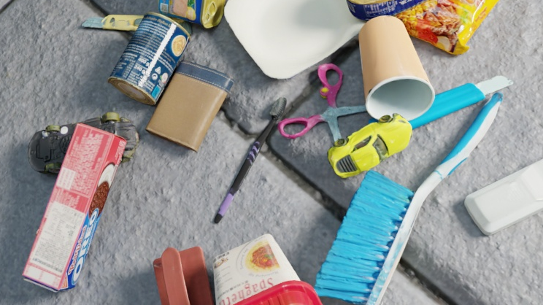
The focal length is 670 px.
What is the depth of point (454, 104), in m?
0.806
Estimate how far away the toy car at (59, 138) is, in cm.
92.9
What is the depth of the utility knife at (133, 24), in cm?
101.5
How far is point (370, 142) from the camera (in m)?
0.779
